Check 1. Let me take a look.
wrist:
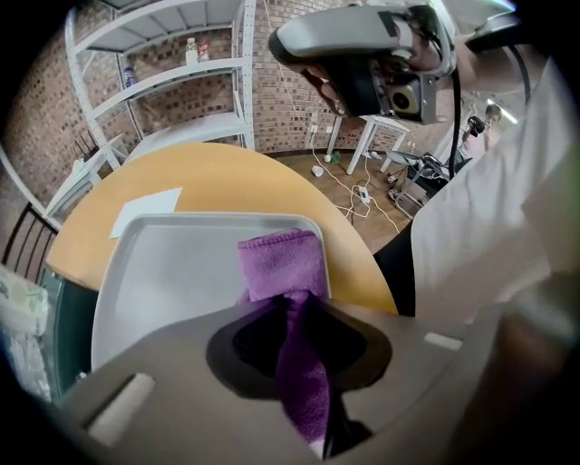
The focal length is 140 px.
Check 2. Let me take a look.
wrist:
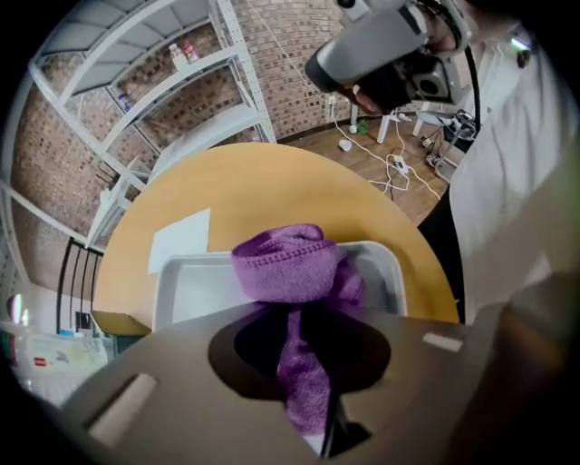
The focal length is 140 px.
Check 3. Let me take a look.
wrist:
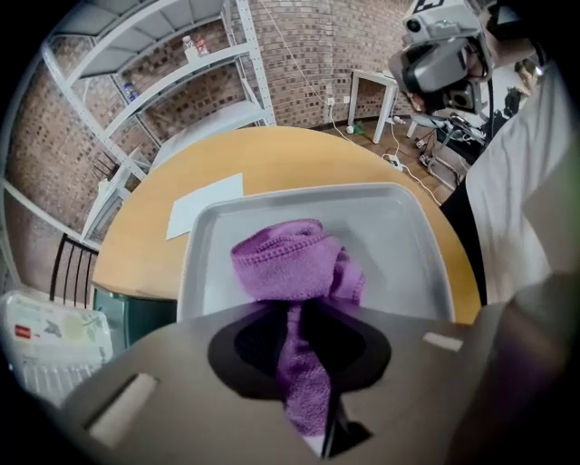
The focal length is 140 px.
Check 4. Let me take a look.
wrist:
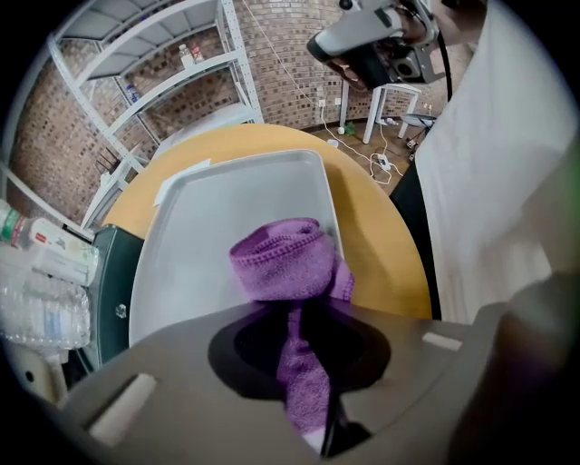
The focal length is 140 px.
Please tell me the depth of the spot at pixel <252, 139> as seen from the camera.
27.3 cm
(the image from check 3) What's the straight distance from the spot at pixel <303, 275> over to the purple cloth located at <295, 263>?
1.0 cm
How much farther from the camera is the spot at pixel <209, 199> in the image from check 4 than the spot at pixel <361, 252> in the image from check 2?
6.7 cm
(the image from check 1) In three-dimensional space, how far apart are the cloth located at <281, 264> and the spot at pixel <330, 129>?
202.5 cm
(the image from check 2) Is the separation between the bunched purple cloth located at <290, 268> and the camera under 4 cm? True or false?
False
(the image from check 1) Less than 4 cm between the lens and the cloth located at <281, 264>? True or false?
False
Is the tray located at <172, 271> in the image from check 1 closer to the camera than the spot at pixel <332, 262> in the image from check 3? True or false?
False
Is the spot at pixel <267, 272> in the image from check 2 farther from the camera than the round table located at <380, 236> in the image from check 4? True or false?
False
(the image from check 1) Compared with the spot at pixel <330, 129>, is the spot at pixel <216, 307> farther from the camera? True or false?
False
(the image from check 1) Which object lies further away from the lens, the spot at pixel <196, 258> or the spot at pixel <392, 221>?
The spot at pixel <392, 221>
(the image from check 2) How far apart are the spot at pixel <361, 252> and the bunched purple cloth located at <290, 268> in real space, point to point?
6.8 cm
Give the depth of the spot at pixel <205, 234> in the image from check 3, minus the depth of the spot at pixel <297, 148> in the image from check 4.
-8.5 cm
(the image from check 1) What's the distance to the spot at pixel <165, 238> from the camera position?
13.3 cm
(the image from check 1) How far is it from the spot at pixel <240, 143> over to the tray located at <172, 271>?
147.8 cm
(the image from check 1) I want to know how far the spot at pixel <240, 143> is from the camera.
119.4 cm
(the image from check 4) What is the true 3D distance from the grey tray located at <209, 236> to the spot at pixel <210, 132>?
41.8 cm
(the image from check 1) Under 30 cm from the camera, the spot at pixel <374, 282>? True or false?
True
